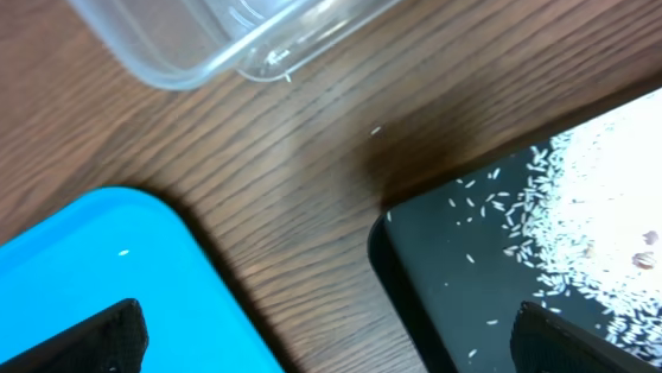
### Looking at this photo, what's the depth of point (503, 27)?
205 mm

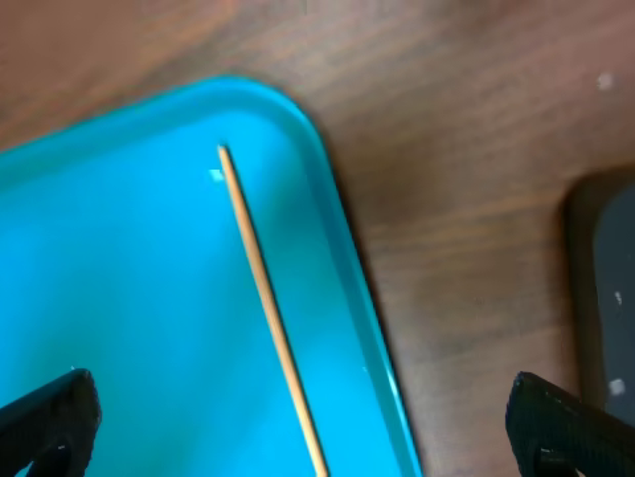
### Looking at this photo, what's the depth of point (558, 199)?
211 mm

